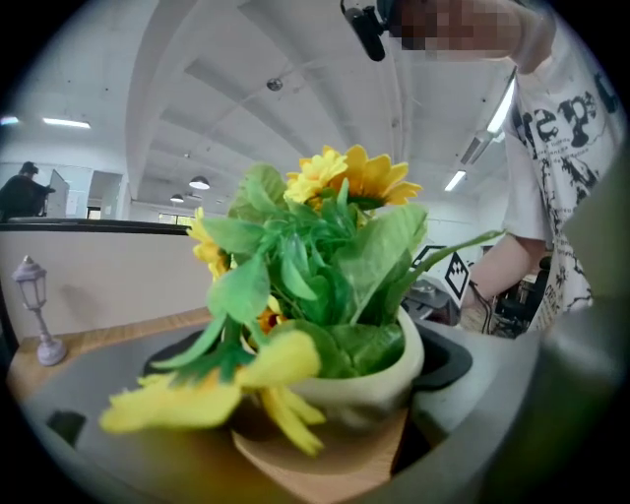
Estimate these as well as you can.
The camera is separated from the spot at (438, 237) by 384.1 centimetres.
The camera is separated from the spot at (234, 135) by 285.6 centimetres.
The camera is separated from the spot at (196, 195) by 468.3 centimetres.
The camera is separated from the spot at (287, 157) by 404.0 centimetres.
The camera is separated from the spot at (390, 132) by 236.9 centimetres.
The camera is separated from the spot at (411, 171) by 372.8 centimetres.
